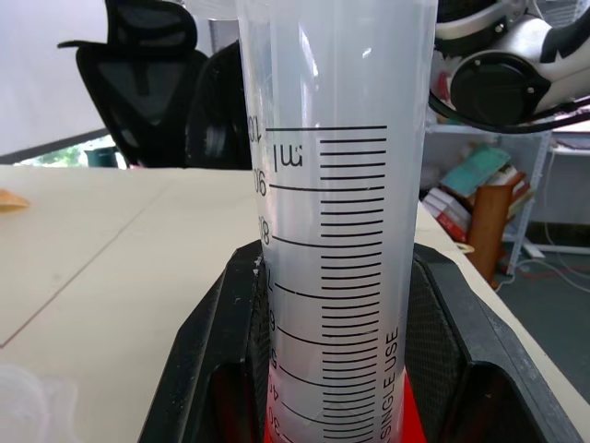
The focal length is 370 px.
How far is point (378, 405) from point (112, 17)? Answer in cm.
113.6 centimetres
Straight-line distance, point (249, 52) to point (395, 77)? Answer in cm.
2.7 centimetres
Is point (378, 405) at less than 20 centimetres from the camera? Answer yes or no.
yes
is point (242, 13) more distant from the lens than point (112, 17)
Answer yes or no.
no
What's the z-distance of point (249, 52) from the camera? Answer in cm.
6.7 centimetres
